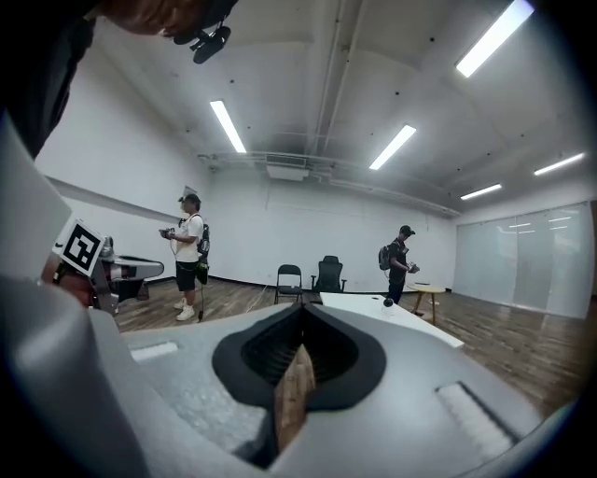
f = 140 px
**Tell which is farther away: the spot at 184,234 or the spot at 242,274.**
spot at 242,274

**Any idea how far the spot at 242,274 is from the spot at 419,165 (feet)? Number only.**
16.8

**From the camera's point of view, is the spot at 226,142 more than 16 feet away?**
No

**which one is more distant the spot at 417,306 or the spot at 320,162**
spot at 320,162

